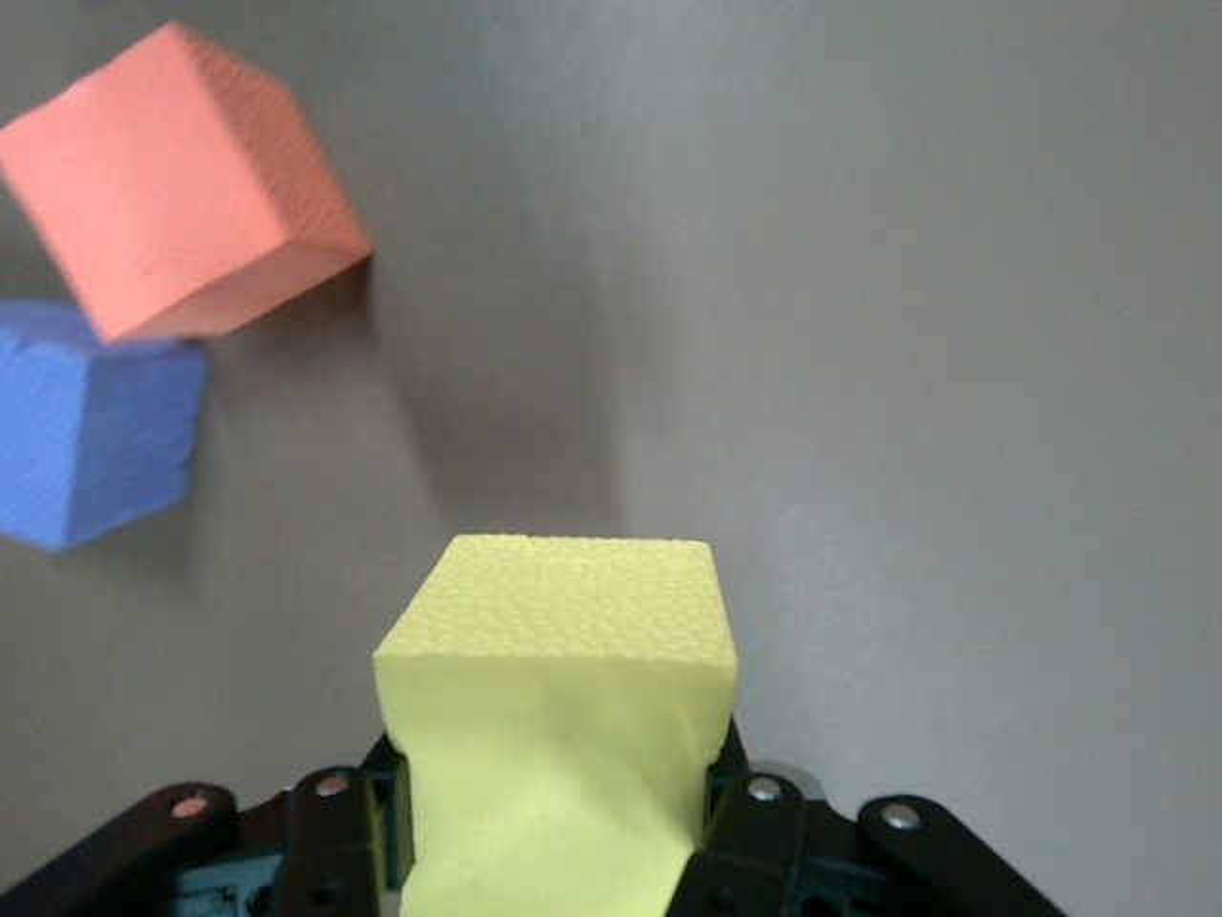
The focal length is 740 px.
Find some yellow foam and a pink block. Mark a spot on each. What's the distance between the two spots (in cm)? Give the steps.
Yellow foam: pixel (554, 673), depth: about 11.6 cm
Pink block: pixel (176, 186), depth: about 19.4 cm
Difference in the image plane: about 15.1 cm
Depth difference = 19.4 - 11.6 = 7.8 cm
Straight-line distance = sqrt(difference in the image plane^2 + depth difference^2) = sqrt(15.1^2 + 7.8^2) = 17.0 cm
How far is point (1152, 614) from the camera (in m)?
0.266
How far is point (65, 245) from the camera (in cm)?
20.0
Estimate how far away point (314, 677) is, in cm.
28.8
